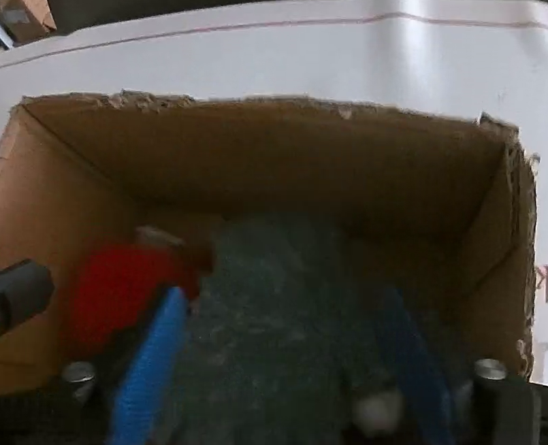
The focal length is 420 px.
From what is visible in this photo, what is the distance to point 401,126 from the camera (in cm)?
12.7

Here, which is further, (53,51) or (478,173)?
(53,51)

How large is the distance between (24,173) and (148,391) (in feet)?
0.53

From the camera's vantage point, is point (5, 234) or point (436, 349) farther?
point (5, 234)

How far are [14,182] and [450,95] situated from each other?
0.30m

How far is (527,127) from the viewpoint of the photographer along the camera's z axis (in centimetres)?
26.2

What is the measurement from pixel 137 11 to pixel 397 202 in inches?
15.17

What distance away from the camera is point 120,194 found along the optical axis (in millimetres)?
278

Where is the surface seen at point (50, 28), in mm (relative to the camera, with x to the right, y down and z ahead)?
(-865, -719, 1315)

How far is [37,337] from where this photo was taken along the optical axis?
21.5cm

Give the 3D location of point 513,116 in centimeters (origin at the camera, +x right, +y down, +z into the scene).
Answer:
(17.8, -7.5, 26.8)

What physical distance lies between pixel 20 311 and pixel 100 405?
62 millimetres

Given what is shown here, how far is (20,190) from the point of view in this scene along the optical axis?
194 mm

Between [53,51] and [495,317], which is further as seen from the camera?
[53,51]

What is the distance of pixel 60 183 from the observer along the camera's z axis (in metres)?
0.22

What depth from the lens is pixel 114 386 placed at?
7.7 cm

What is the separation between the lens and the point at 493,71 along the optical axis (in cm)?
28.3
